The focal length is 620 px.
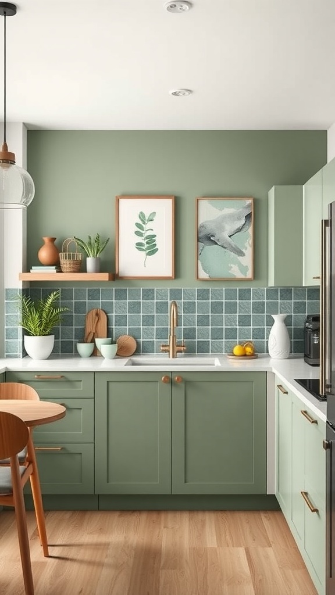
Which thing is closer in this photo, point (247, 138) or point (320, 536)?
point (320, 536)

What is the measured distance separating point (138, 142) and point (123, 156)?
0.47 ft

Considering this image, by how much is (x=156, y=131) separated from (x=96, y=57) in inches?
53.9

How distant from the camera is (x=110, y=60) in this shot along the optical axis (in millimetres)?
3121

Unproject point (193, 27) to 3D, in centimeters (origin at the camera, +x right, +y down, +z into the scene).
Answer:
(11, -118, 271)

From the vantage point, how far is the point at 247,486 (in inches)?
151

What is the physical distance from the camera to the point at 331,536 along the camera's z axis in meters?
2.29

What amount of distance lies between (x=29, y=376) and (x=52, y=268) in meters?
0.79

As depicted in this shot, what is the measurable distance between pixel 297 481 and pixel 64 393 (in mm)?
1531

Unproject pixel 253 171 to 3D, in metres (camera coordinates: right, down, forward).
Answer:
(0.61, -0.89, 4.41)

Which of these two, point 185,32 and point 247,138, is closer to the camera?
point 185,32

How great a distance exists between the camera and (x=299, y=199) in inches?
162

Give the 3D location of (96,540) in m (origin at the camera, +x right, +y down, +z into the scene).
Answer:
(-0.39, 1.34, 3.45)

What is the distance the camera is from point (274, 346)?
4.25m

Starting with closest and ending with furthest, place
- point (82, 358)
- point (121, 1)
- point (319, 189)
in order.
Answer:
point (121, 1) < point (319, 189) < point (82, 358)

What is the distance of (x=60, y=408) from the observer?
289 cm

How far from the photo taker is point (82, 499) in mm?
3943

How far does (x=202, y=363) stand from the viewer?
4.30m

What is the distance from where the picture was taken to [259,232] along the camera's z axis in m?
4.42

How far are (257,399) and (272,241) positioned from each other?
1086mm

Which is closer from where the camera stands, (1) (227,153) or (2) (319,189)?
(2) (319,189)

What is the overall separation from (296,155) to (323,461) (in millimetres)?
2555

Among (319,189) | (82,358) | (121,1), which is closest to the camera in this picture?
(121,1)
